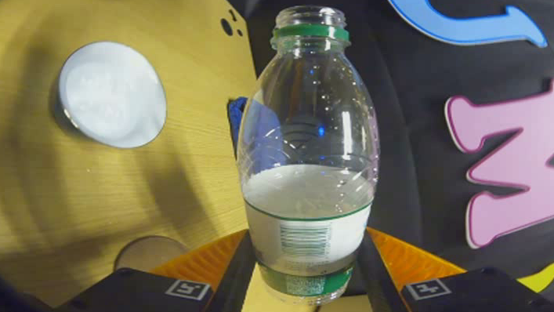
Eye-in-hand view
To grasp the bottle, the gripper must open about 59 millimeters.
